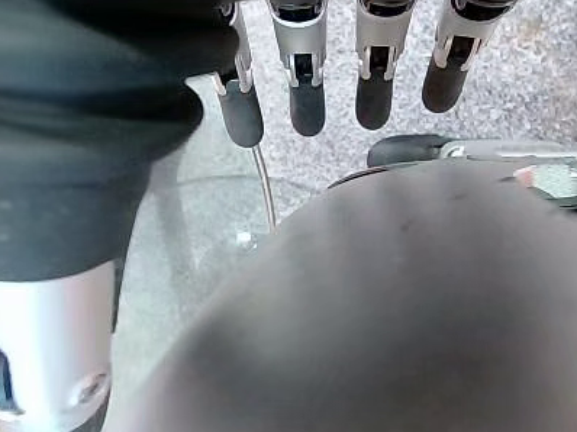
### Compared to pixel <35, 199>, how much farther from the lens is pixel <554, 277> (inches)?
1.7 inches

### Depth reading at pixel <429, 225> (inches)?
4.9 inches

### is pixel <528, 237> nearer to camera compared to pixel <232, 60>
No

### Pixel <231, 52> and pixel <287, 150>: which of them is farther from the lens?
Pixel <287, 150>

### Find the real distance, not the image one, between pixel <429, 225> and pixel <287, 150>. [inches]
22.4 inches

